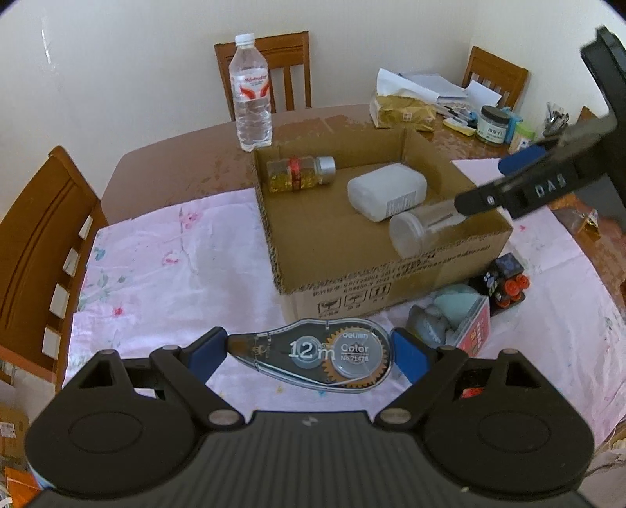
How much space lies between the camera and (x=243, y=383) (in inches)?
9.77

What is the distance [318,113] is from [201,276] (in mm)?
484

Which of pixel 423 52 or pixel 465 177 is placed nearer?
pixel 465 177

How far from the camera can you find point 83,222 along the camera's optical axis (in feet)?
1.432

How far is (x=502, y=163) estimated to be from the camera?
235mm

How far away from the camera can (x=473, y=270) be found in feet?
0.949

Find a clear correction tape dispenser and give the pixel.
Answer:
(313, 358)

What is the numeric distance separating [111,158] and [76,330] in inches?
48.27

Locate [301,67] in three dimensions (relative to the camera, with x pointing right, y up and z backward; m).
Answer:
(-0.038, 0.834, -1.046)

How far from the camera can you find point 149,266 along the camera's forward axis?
1.116ft

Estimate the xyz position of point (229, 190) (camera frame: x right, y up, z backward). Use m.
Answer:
(-0.127, 0.112, -0.436)

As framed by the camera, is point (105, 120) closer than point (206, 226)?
No

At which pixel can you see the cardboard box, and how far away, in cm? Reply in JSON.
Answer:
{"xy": [391, 279], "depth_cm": 24.7}

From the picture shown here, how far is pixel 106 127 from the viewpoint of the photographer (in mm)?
990

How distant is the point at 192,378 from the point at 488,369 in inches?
3.70

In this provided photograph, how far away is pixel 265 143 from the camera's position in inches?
20.00

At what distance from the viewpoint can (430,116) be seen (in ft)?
1.719

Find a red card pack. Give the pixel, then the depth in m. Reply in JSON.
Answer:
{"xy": [475, 334], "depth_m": 0.234}

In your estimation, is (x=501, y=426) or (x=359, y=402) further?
(x=359, y=402)

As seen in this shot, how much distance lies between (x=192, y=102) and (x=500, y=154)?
1190 millimetres
